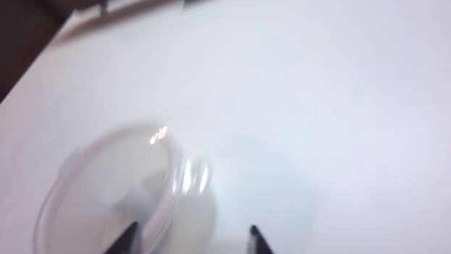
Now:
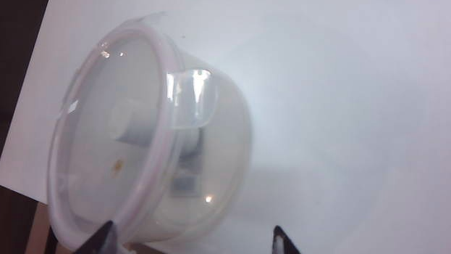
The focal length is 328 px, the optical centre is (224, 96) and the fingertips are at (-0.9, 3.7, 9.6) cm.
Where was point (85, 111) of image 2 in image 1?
[78, 182]
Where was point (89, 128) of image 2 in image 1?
[81, 197]
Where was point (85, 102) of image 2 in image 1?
[79, 176]
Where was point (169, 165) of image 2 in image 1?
[168, 220]
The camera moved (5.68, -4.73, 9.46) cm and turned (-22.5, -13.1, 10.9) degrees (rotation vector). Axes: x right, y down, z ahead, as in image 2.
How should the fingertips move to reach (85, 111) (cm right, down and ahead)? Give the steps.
Same point in image 1: (78, 182)
Lens distortion: small
Corrected for the turn = (78, 182) rotated by (22.5, 13.1, -10.9) degrees = (170, 67)
Parallax in x = 170 − 85 = 85 px
Pixels from centre = 170 − 224 = -54 px
Depth = (focal length × move right − pixels from centre × move ahead) ÷ parallax = (328 × 5.68 − (-54) × 9.46) ÷ 85 = (1863.04 − (-510.84)) ÷ 85 = 2373.88 ÷ 85 = 27.9 cm
Right of the camera = (x − centre x) × depth ÷ focal length = (85 − 224) × 27.9 ÷ 328 = -11.8 cm
Down from the camera = (y − centre y) × depth ÷ focal length = (111 − 96) × 27.9 ÷ 328 = 1.3 cm
Offset = (right, down, depth) − fingertips = (-11.8, 1.3, 27.9) − (-0.9, 3.7, 9.6) = (-10.9, -2.4, 18.3) cm
Between the fingers? no
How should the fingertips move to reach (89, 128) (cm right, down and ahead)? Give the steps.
Same point in image 1: (81, 197)
Lens distortion: small
Corrected for the turn = (81, 197) rotated by (22.5, 13.1, -10.9) degrees = (176, 79)
Parallax in x = 176 − 89 = 87 px
Pixels from centre = 176 − 224 = -48 px
Depth = (focal length × move right − pixels from centre × move ahead) ÷ parallax = (328 × 5.68 − (-48) × 9.46) ÷ 87 = (1863.04 − (-454.08)) ÷ 87 = 2317.12 ÷ 87 = 26.6 cm
Right of the camera = (x − centre x) × depth ÷ focal length = (89 − 224) × 26.6 ÷ 328 = -10.9 cm
Down from the camera = (y − centre y) × depth ÷ focal length = (128 − 96) × 26.6 ÷ 328 = 2.6 cm
Offset = (right, down, depth) − fingertips = (-10.9, 2.6, 26.6) − (-0.9, 3.7, 9.6) = (-10.0, -1.1, 17.0) cm
Between the fingers? no
